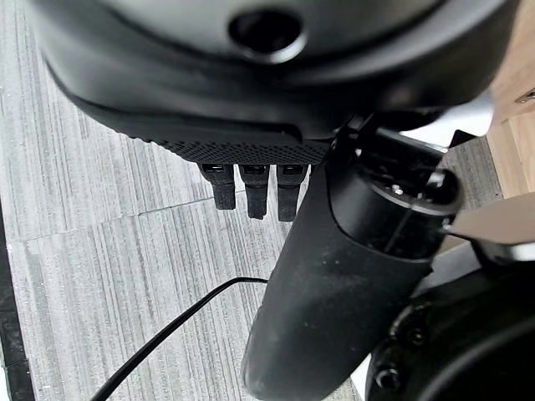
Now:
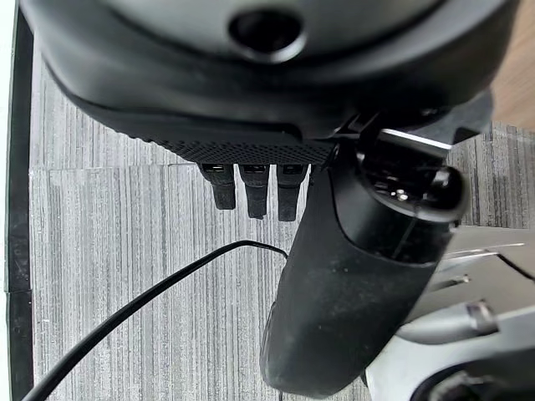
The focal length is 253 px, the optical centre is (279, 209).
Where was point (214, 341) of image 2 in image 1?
[212, 375]
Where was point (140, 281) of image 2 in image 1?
[130, 331]
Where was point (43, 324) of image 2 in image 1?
[44, 391]
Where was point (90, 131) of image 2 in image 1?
[59, 196]
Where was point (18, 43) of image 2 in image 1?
out of view
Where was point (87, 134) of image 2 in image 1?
[56, 199]
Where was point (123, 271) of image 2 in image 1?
[112, 325]
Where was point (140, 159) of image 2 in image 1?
[110, 214]
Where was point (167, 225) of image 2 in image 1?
[147, 272]
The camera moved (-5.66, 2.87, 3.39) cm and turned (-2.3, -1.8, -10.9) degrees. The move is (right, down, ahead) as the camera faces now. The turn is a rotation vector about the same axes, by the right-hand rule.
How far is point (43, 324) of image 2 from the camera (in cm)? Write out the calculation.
Match in image 1: (44, 391)
Lens distortion: too large to triangulate
Depth by eye: about 59.4 cm
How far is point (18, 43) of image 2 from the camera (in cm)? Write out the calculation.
Match in image 1: out of view, so can't triangulate
Depth by eye: about 60.1 cm
